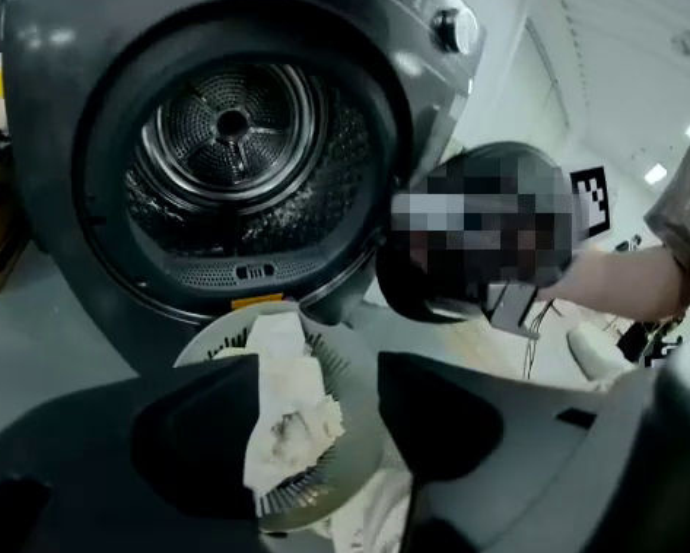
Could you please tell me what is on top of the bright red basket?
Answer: The basket is pale, not red; pale cloth is over it.
Camera distance of the drum @ [234, 134]? I need it in centimeters. Answer in JSON.
Answer: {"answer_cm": 52.1}
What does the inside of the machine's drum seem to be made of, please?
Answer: It seems to be made of shiny metal.
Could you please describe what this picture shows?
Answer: A dark gripper holds pale, crumpled fabric over a light-coloured slotted basket in front of an open front-loading laundry machine, with a person's arm at the right.
